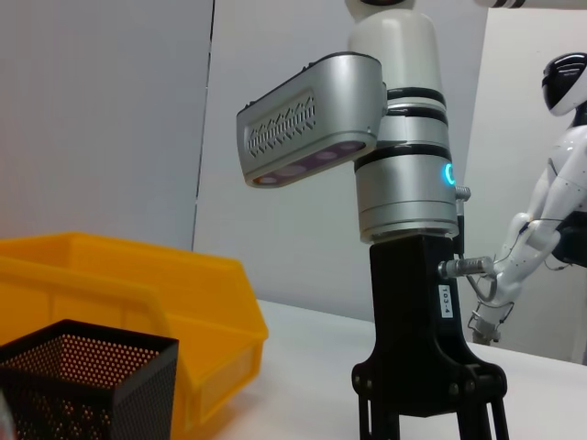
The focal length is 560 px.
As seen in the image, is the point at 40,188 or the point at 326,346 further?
the point at 326,346

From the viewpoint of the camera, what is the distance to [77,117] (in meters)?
0.613

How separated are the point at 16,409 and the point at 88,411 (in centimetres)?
3.6

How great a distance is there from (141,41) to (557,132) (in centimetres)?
215.5

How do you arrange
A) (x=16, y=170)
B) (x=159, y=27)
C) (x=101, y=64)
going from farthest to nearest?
(x=159, y=27) > (x=101, y=64) > (x=16, y=170)

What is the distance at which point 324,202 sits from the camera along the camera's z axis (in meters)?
0.851

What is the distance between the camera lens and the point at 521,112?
7.947ft

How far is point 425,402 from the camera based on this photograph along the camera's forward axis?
12.41 inches

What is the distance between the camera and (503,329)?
2.596 m

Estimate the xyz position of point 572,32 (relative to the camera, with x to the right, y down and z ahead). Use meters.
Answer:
(1.185, -0.792, 2.343)

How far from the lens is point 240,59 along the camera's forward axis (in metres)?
0.863

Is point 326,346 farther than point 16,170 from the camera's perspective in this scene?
Yes

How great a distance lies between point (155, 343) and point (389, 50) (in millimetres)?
228

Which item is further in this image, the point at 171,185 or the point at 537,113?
the point at 537,113

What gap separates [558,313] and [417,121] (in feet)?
8.215

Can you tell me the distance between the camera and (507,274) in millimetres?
1992

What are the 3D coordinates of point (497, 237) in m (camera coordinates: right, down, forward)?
(0.933, 0.068, 2.501)

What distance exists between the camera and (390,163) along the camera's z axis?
1.124 feet

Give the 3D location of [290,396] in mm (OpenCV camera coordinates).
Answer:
(3, 162, 523)

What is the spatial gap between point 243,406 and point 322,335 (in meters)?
0.243

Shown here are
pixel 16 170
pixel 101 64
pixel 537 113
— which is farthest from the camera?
pixel 537 113

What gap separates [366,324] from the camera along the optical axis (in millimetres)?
796

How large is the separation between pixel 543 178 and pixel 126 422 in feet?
7.264
